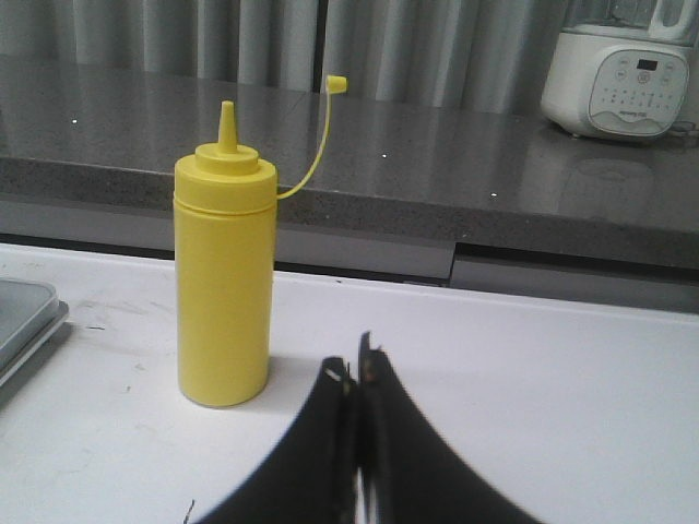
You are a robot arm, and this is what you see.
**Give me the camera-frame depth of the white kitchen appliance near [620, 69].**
803 mm

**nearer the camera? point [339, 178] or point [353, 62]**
Point [339, 178]

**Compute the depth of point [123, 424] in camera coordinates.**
350 mm

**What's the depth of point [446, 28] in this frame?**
1044 mm

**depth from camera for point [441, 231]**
541 mm

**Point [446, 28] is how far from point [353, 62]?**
191 mm

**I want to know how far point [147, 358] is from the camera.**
413 mm

